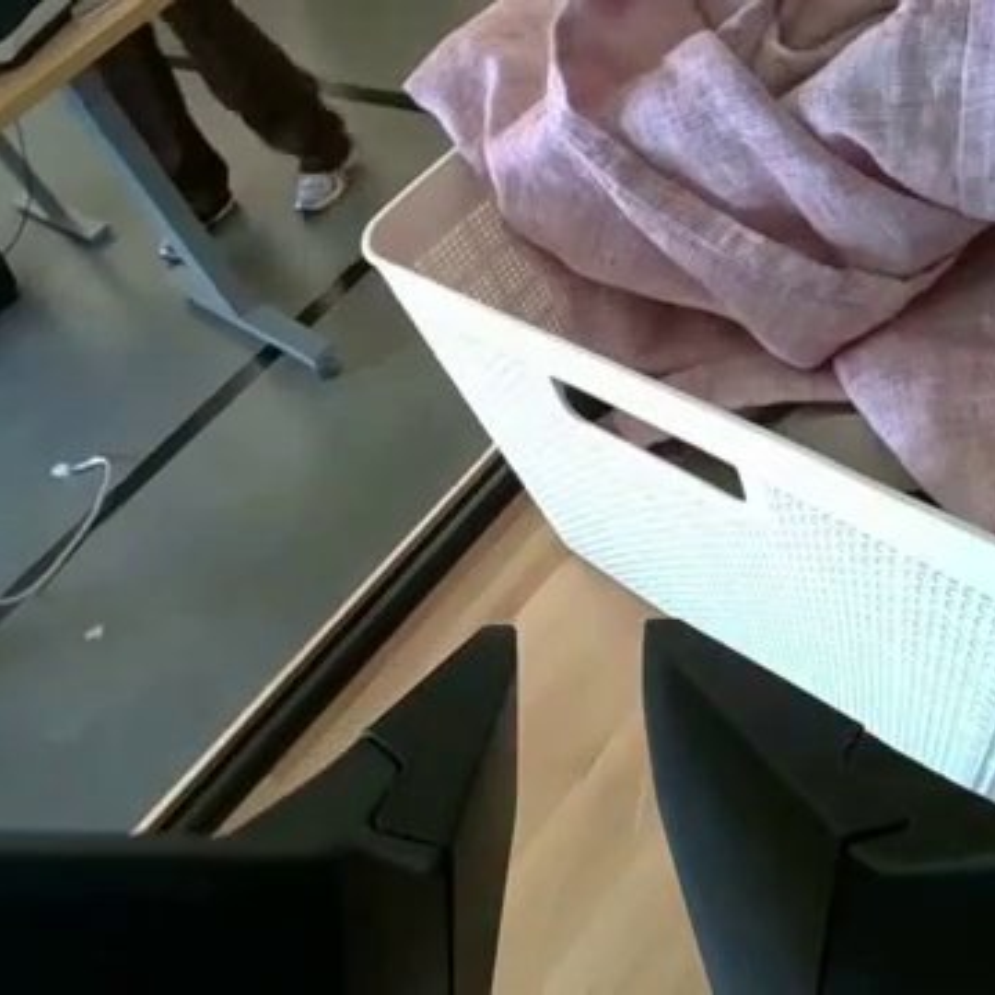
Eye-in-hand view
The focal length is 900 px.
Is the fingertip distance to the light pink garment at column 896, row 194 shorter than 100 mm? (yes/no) no
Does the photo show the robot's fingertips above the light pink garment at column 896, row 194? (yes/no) no
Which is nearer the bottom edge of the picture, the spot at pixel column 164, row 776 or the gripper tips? the spot at pixel column 164, row 776
